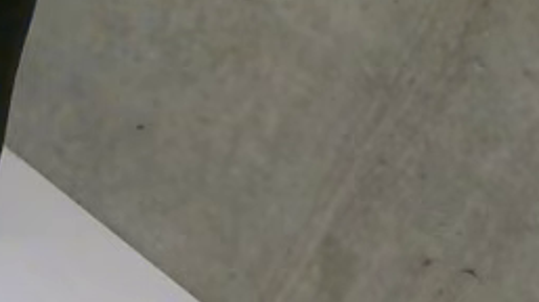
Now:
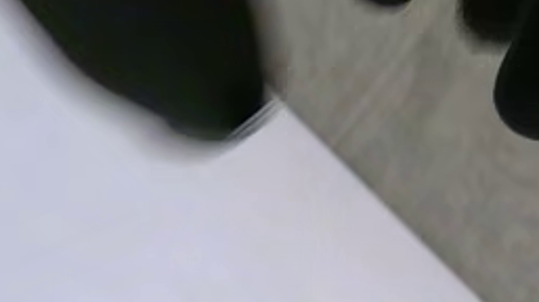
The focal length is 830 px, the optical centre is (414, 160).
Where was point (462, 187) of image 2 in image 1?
out of view
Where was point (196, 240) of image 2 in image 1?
out of view
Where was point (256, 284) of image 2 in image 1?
out of view
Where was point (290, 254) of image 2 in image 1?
out of view
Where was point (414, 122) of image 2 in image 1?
out of view
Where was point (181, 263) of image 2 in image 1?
out of view
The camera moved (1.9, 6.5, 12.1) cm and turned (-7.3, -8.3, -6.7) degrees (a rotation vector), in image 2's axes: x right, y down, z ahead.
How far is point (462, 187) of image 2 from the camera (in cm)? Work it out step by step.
Same point in image 1: out of view, so can't triangulate
Depth by eye ≈ 60.5 cm
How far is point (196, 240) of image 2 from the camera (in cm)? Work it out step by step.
Same point in image 1: out of view, so can't triangulate
Depth by eye ≈ 42.7 cm
